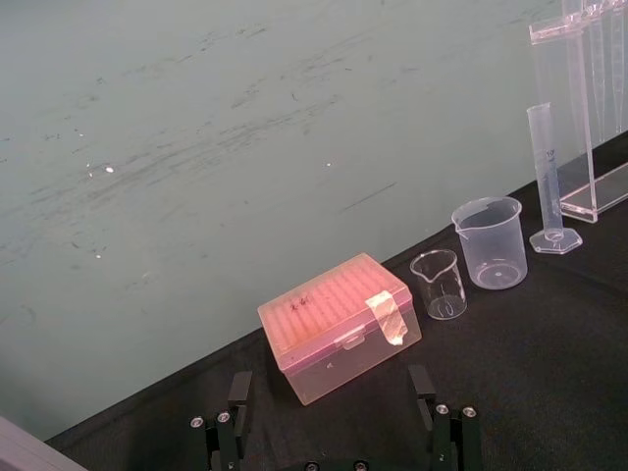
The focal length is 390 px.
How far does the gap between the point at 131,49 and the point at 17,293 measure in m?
0.41

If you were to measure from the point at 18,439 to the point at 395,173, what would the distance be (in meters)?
0.61

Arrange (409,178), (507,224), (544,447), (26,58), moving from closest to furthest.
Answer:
(544,447) < (507,224) < (26,58) < (409,178)

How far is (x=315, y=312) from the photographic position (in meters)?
0.35

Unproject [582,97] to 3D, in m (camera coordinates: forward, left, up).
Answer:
(0.320, -0.220, 0.115)

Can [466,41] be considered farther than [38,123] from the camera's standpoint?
Yes

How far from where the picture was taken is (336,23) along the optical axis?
59.9 centimetres

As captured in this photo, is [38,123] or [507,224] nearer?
[507,224]

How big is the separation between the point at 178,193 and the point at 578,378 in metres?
0.56

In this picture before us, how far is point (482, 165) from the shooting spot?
0.76 m

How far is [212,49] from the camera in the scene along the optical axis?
0.56 meters

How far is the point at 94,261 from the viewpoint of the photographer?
0.61 meters

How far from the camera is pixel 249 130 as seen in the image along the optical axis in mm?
612

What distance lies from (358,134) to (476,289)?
0.39 m

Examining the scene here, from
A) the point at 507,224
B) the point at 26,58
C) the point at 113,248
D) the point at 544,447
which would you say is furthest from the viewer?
the point at 113,248

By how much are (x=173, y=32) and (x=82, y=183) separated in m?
0.26

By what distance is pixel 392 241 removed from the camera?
0.75 meters

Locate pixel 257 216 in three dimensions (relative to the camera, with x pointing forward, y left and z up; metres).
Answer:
(0.657, 0.101, 0.033)

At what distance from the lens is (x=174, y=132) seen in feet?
1.91

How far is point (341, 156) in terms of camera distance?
66.6cm

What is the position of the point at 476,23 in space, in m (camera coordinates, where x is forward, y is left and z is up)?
(0.660, -0.272, 0.365)

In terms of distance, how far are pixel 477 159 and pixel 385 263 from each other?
0.41 m

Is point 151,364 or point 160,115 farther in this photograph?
point 151,364
